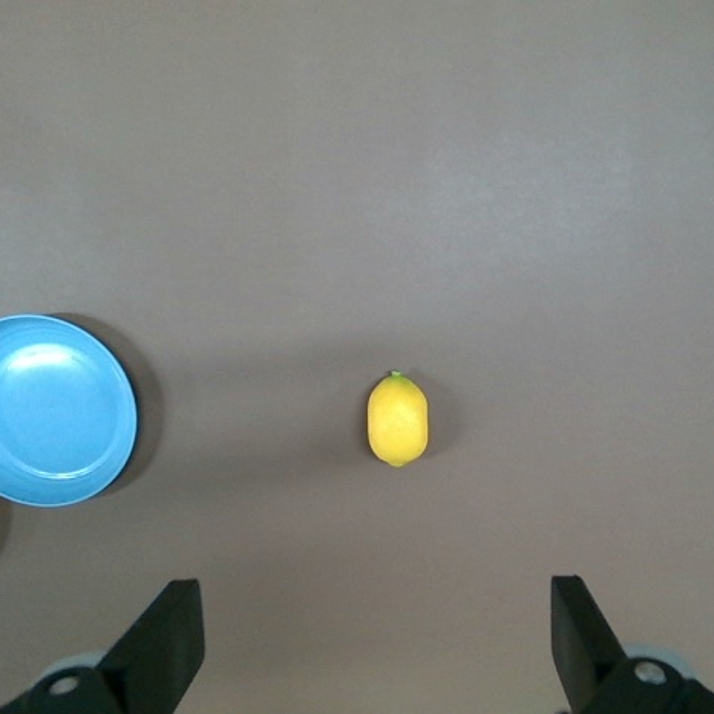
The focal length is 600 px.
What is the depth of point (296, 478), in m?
0.629
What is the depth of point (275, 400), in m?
0.615
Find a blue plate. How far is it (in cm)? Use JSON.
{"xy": [39, 408], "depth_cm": 60.4}
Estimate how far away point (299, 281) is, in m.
0.594
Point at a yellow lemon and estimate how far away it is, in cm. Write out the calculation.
Location: (396, 419)
Edges: (398, 371), (398, 466)
Size in pixels = 466 − 371 = 95 px
Physical size ≈ 9.2 cm
Depth = focal length × physical size ÷ size in pixels = 600 × 9.2 ÷ 95 = 58.1 cm
